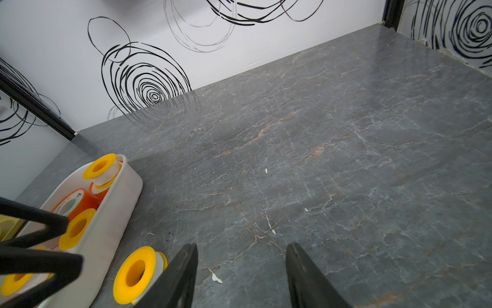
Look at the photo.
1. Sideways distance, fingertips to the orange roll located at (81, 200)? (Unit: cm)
Left by 28.0 centimeters
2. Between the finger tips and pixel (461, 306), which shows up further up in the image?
The finger tips
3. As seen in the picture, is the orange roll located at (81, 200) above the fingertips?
Yes
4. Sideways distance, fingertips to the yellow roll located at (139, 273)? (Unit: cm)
Left by 13.5 centimeters
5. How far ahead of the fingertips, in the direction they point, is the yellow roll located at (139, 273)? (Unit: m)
0.074 meters
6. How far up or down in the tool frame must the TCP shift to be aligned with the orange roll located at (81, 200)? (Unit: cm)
Down by 11.4 centimeters
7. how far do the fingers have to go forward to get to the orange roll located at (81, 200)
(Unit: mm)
168 millimeters
